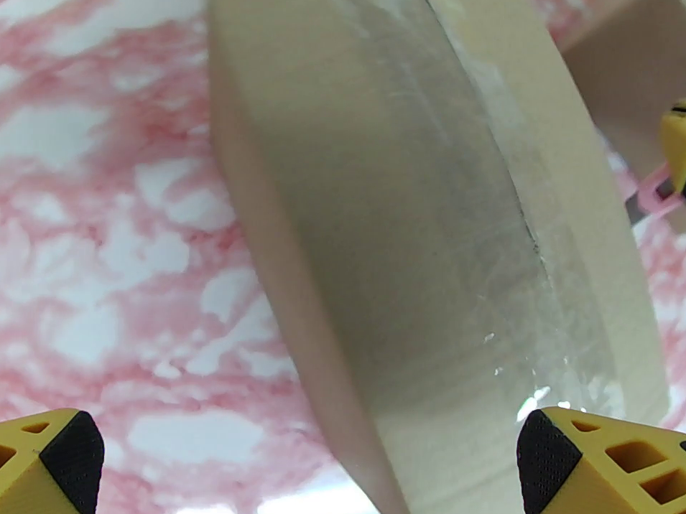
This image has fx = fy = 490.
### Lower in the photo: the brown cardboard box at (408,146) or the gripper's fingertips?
The gripper's fingertips

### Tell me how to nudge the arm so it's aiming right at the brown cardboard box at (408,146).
4.2 centimetres to the right, 2.9 centimetres up

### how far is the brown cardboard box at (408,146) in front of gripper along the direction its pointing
Around 8.5 centimetres

